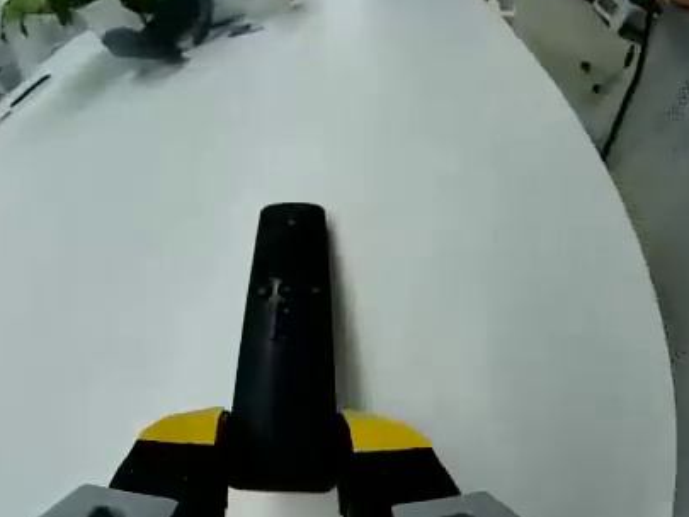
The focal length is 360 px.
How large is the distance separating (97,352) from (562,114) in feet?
1.304

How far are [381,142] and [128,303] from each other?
207 millimetres

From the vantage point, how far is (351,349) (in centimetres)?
17.2

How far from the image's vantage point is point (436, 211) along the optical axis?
214 mm

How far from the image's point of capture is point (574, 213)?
0.203 m

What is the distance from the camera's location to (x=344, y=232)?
0.211 metres

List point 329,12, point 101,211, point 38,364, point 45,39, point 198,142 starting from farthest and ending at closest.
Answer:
point 45,39 → point 329,12 → point 198,142 → point 101,211 → point 38,364

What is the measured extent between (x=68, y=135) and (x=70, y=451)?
0.382m

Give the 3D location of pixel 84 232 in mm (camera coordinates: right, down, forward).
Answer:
(-206, -18, 232)

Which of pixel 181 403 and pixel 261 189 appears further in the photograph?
pixel 261 189

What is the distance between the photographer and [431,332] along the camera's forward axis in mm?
173

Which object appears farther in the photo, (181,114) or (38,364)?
(181,114)

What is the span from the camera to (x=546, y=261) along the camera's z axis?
0.614 feet

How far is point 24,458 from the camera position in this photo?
131mm

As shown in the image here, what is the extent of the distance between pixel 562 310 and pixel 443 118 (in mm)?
173

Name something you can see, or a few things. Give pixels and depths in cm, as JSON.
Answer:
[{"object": "white table", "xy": [116, 220], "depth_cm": 23.5}, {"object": "long black remote control", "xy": [283, 339], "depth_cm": 12.6}]

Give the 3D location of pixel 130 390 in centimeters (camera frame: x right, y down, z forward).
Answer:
(-11.3, 7.5, 16.2)

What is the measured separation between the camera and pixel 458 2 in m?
0.431
